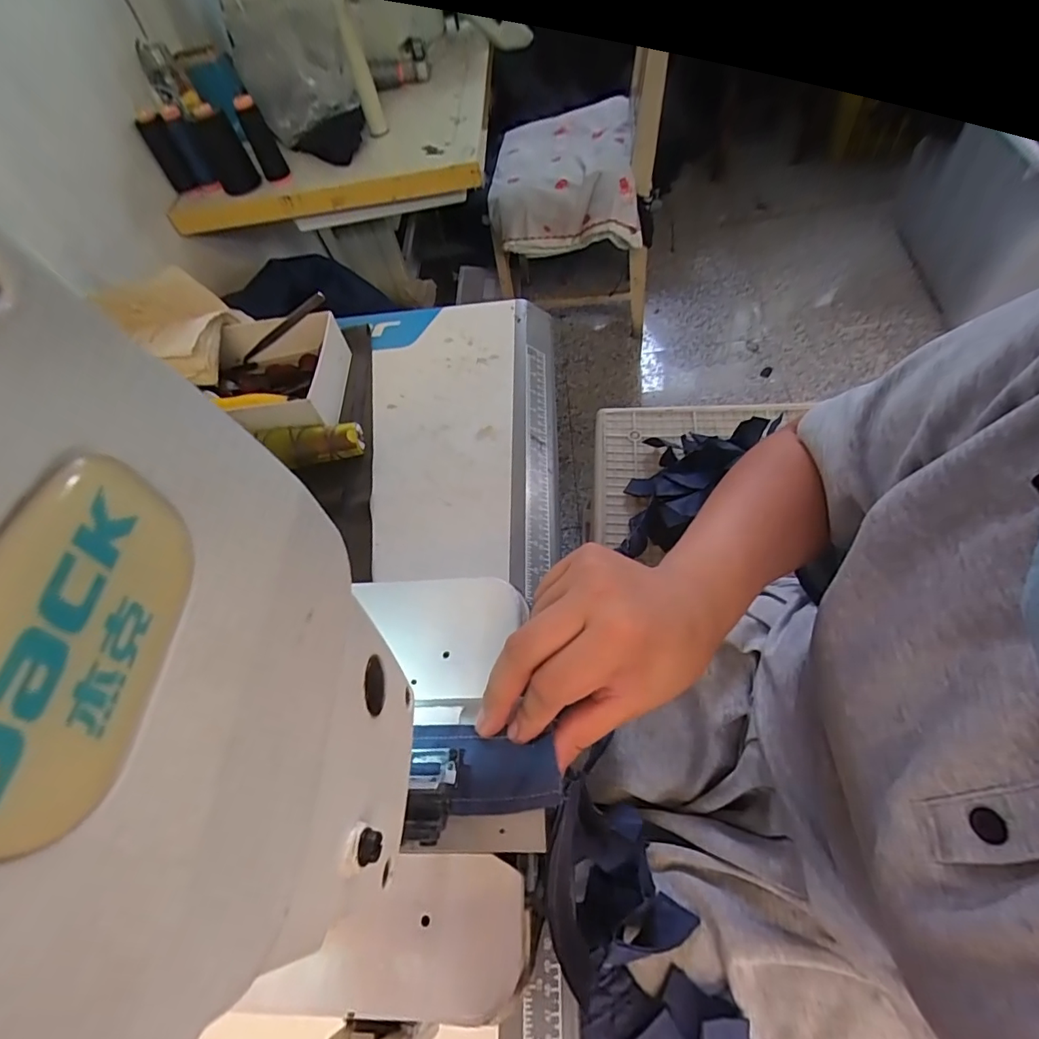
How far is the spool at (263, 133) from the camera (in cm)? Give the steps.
Opposite edges: (241, 93), (280, 181)
Physical span ≈ 14.8 cm
Span in pixels = √((280 - 241)² + (181 - 93)²) = 96 px
Focal length ≈ 510 px
Distance from the camera = focal length · physical span / span in pixels = 510 · 14.8 / 96 = 78.6 cm
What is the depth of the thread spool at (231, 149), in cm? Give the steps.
Opposite edges: (198, 105), (247, 193)
Physical span ≈ 15.7 cm
Span in pixels = √((247 - 198)² + (193 - 105)²) = 101 px
Distance from the camera = focal length · physical span / span in pixels = 510 · 15.7 / 101 = 79.3 cm
